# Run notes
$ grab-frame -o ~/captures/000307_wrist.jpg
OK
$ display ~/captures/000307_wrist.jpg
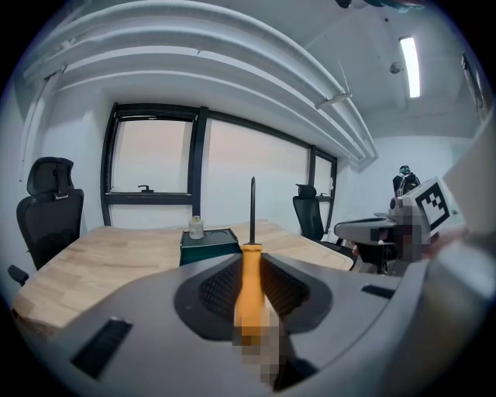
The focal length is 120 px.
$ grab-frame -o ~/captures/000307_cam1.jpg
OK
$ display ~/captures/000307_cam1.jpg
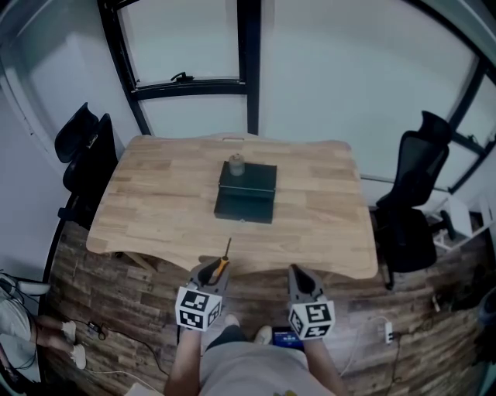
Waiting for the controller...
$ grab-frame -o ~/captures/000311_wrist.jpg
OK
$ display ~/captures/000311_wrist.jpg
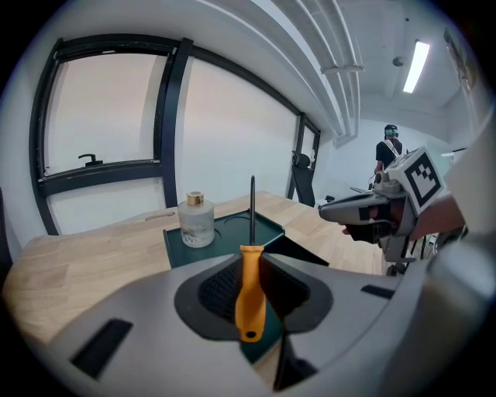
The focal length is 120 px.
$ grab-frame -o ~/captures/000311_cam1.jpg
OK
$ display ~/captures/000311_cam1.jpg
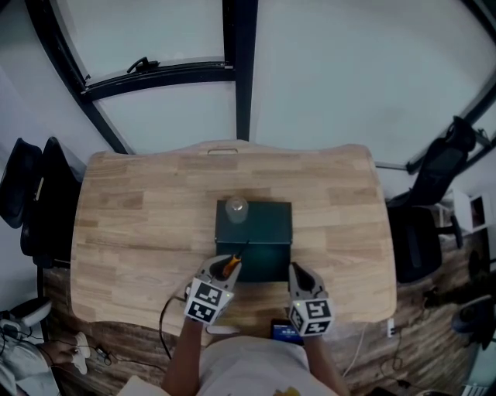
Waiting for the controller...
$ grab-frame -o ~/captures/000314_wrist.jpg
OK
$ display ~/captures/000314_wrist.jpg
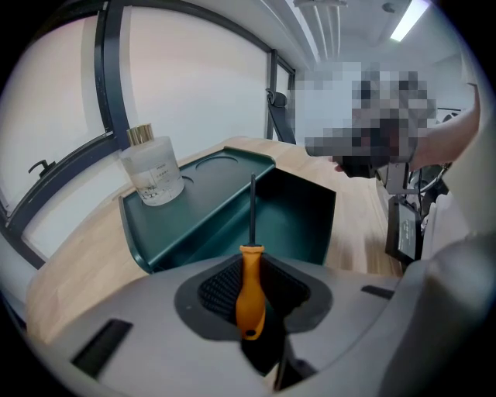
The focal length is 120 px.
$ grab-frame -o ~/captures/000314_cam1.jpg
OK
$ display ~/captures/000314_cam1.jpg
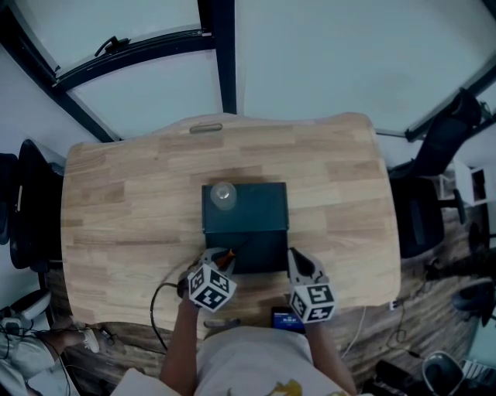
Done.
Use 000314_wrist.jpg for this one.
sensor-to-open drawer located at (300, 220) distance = 0.190 meters
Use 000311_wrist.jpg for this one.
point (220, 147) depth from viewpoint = 0.857 meters
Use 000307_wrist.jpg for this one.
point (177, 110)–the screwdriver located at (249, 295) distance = 1.294 meters
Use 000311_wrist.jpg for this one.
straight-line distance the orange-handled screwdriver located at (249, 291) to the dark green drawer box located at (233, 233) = 0.150 meters
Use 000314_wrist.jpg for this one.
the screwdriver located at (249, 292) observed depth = 0.098 meters
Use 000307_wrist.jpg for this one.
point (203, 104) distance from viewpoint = 0.865 meters
